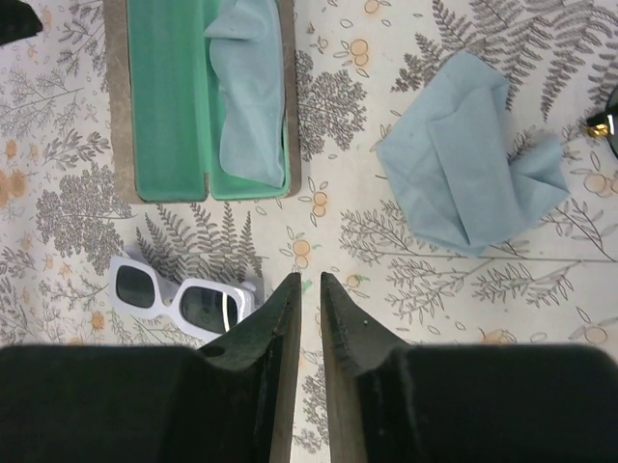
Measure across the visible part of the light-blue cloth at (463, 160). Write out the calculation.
Actual size ≈ 9.3 cm
Edge pixels: (414, 102), (523, 230)
Size in pixels = sqrt((523 - 414)^2 + (230 - 102)^2) = 168 px
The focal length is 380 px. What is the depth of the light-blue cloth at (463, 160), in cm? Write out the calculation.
Depth = focal length * actual size / size in pixels = 380 * 9.3 / 168 = 21.0 cm
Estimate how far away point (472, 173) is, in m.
0.20
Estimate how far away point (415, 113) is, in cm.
21.9
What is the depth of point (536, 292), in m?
0.20
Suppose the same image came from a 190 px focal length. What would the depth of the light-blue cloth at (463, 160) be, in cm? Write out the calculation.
Depth = focal length * actual size / size in pixels = 190 * 9.3 / 168 = 10.5 cm
